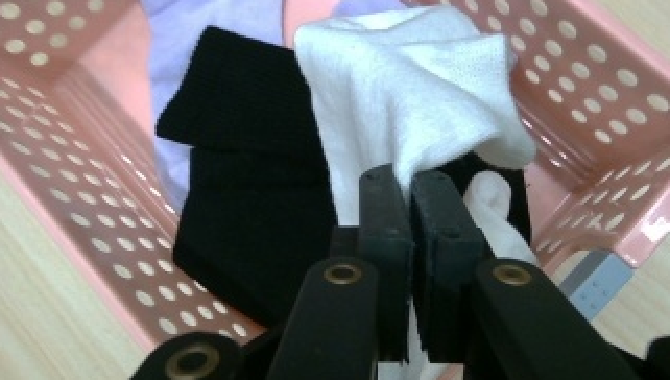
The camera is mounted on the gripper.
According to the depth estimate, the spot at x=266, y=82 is 9.9 inches from the camera.
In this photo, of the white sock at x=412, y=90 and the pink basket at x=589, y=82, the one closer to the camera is the white sock.
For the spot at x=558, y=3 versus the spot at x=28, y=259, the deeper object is the spot at x=28, y=259.
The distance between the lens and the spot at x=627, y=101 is 7.1 inches.
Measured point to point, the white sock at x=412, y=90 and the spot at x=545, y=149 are 5.8 inches apart.
